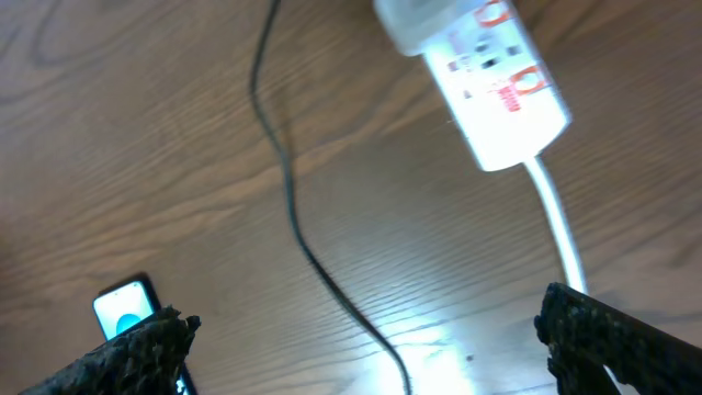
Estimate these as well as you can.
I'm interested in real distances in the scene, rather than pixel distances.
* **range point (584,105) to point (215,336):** 37.6 centimeters.
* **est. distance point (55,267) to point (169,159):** 19.6 centimeters.
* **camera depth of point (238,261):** 33.6 centimeters.
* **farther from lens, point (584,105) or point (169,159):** Point (169,159).
